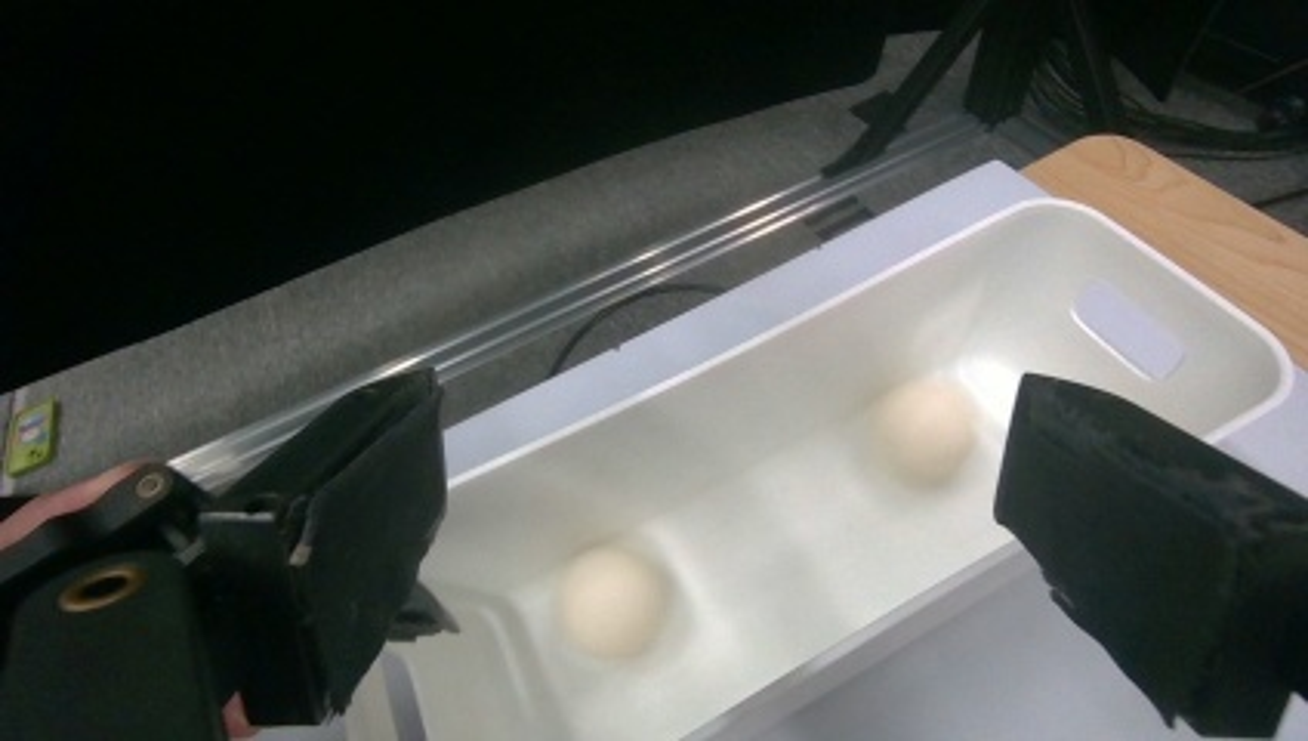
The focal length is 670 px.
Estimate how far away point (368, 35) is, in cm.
91.9
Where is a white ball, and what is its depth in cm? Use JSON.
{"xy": [615, 585], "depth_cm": 27.2}
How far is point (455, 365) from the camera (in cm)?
119.2
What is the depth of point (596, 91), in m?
1.112
